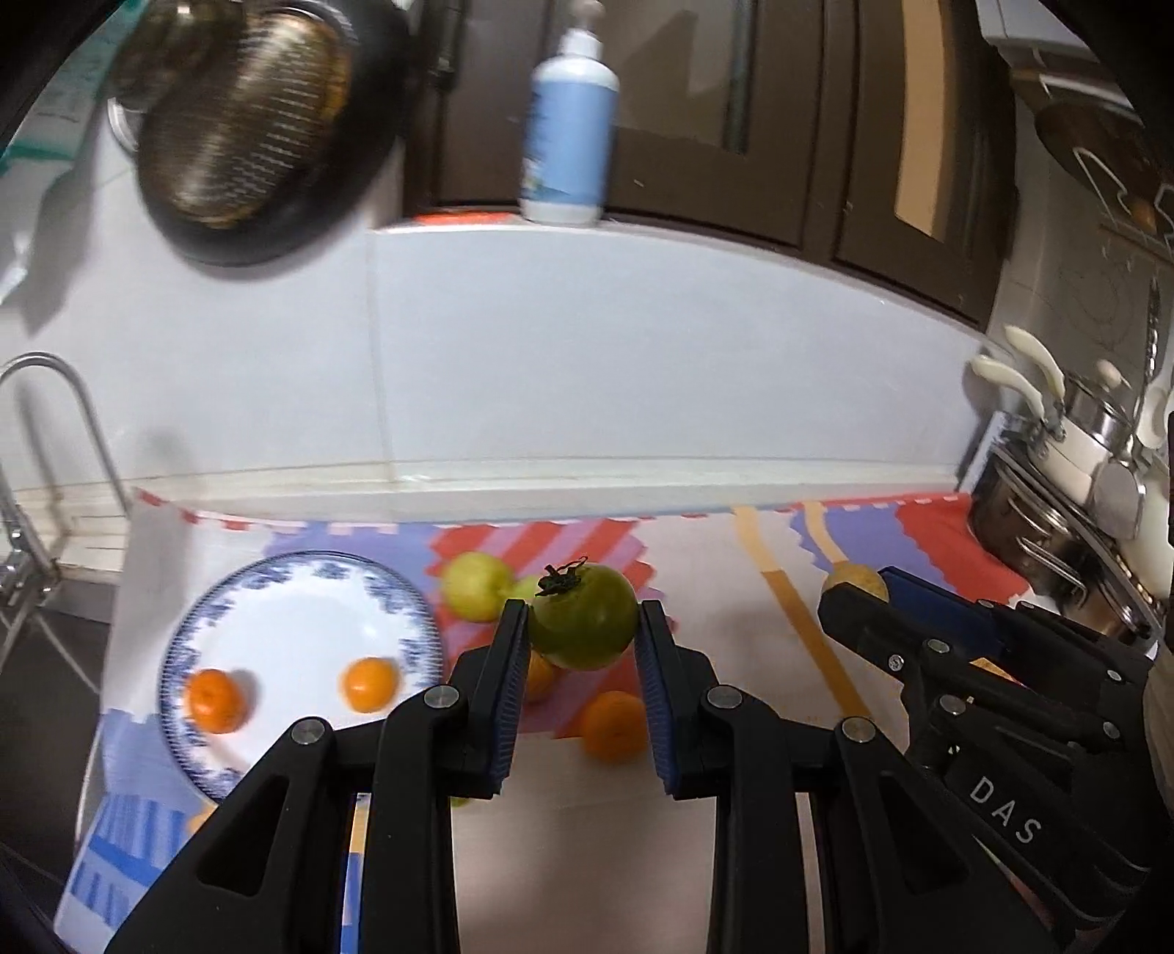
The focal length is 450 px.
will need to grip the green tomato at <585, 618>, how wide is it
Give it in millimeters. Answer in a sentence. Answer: The breadth of the green tomato at <585, 618> is about 27 millimeters.
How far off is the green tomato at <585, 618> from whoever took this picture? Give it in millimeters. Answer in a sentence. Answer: The green tomato at <585, 618> is at a depth of 105 millimeters.
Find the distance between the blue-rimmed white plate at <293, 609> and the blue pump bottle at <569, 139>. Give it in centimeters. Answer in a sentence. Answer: The vector from the blue-rimmed white plate at <293, 609> to the blue pump bottle at <569, 139> has a length of 38.7 centimeters.
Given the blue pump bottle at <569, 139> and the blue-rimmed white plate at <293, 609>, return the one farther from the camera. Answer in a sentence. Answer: Of the two, the blue pump bottle at <569, 139> and the blue-rimmed white plate at <293, 609>, the farther is the blue-rimmed white plate.
